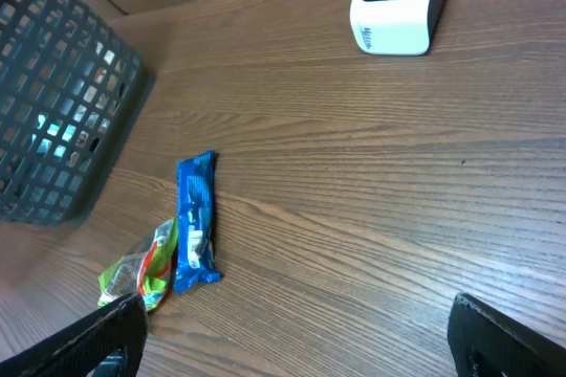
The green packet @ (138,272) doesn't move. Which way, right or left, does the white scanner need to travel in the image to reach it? left
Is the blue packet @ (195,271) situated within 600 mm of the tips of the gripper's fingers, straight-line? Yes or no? yes
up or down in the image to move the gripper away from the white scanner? down
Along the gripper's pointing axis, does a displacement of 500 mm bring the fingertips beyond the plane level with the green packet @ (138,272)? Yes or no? yes
